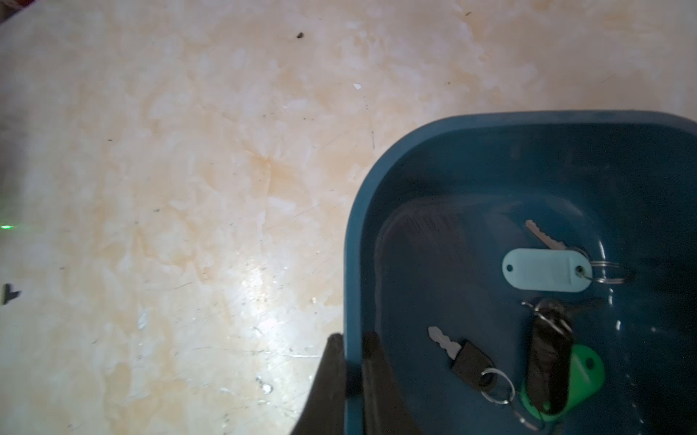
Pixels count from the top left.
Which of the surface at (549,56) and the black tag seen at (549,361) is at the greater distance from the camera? The surface at (549,56) lies farther out.
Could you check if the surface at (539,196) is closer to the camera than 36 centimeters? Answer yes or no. Yes.
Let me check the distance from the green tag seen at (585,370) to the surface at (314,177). About 19.7 centimeters apart.
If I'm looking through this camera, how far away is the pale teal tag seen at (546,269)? Estimated at 14.5 centimeters.
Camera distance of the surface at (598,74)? 16.8 centimeters from the camera.
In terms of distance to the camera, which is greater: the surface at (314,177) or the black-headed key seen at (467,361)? It's the surface at (314,177).
